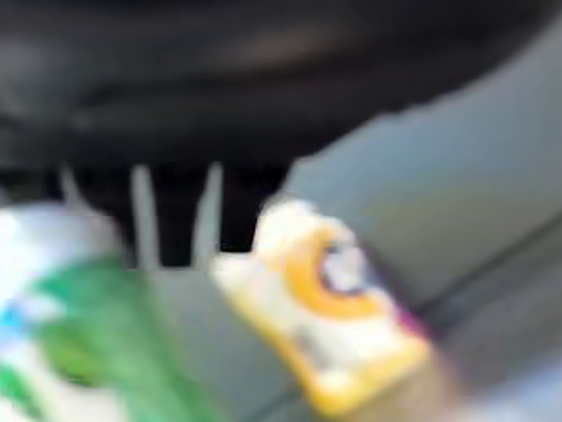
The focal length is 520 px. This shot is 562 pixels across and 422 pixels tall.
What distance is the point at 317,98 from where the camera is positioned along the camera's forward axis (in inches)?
2.56

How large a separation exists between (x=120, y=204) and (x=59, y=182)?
15mm

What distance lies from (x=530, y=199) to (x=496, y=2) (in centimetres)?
24.9

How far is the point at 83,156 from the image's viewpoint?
0.071 meters

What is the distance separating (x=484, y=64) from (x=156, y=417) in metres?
0.069

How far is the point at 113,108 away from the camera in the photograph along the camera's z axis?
0.062 metres

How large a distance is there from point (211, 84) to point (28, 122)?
2.3 cm

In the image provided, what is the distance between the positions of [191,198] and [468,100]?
0.231m

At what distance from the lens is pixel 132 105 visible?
62 millimetres

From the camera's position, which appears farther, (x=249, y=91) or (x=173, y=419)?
(x=173, y=419)

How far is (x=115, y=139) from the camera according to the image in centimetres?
6.8

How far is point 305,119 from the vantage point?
0.227ft

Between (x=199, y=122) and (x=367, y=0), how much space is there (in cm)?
2.4

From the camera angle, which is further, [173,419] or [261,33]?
[173,419]

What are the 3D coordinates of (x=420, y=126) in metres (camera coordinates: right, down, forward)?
(0.072, -0.045, 0.306)

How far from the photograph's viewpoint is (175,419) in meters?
0.083

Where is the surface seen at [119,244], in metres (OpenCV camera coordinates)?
(-0.034, 0.007, 0.104)

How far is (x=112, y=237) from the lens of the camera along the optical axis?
0.341 ft

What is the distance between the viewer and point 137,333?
0.089m

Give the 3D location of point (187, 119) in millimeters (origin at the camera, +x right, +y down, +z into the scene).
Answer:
(-12, -12, 67)
